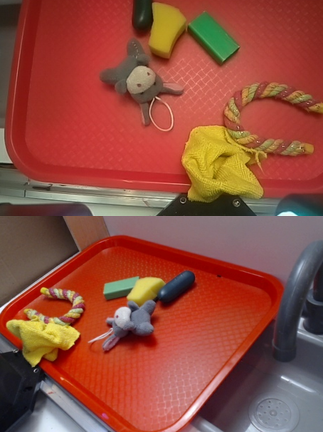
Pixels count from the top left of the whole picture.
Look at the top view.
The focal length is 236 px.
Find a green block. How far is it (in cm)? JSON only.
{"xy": [213, 36], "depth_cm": 27.1}
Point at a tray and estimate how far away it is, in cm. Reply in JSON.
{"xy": [70, 133], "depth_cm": 28.3}
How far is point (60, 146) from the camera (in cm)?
28.3
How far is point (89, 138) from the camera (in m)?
0.28
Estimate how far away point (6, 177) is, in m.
0.28
